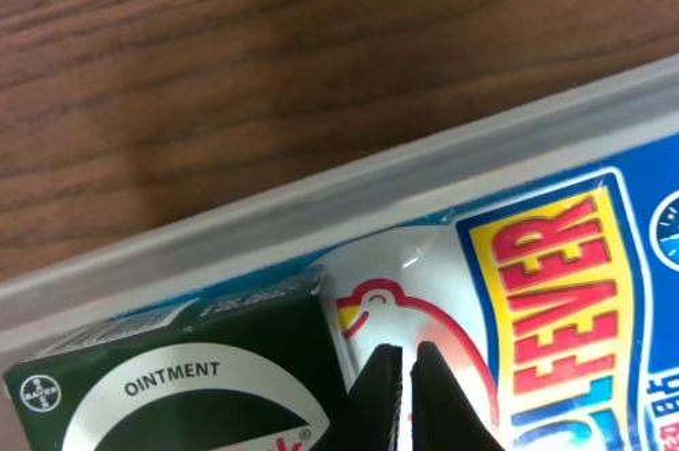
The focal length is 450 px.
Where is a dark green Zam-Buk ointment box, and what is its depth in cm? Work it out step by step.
Location: (203, 373)
Edge pixels: (23, 421), (335, 357)
Apparent span = √((335 - 23)² + (421 - 357)²) = 318 px
Real span ≈ 7.1 cm
Depth = focal length × real span / apparent span = 450 × 7.1 / 318 = 10.0 cm
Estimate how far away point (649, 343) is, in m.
0.107
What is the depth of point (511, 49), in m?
0.130
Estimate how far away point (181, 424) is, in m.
0.093
